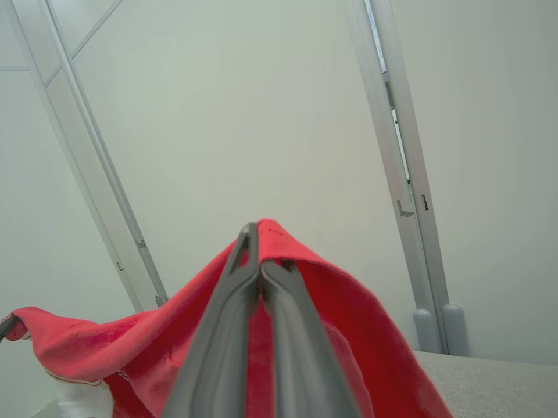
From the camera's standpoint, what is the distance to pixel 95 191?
39.16 inches

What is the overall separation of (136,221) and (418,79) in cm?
103.1

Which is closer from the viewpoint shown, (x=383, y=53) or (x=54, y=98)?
(x=383, y=53)

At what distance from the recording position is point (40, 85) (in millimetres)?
888

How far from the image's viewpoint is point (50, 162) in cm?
88.4

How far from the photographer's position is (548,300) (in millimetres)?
562

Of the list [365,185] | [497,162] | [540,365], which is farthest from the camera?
[365,185]

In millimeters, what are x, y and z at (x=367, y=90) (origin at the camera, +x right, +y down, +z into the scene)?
(173, -234, 580)

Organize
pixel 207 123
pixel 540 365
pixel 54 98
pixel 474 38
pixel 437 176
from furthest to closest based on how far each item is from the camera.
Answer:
pixel 54 98, pixel 207 123, pixel 437 176, pixel 474 38, pixel 540 365

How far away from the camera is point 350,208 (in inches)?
26.42

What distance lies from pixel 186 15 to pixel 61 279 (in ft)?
2.915

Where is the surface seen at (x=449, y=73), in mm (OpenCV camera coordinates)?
(298, -238, 520)

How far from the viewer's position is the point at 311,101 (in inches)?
24.98

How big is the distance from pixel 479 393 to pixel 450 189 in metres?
0.369

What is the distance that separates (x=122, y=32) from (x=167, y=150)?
38.1cm

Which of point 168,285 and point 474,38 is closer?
point 474,38

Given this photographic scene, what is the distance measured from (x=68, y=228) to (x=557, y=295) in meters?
1.284

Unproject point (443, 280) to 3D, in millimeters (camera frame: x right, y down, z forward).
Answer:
(350, 153, 640)

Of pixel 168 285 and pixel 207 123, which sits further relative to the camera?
pixel 168 285

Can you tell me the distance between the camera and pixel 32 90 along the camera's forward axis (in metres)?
0.864

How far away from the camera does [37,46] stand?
0.894 meters

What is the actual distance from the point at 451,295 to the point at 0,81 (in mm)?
1391

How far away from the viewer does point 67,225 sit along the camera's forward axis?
90.2 cm
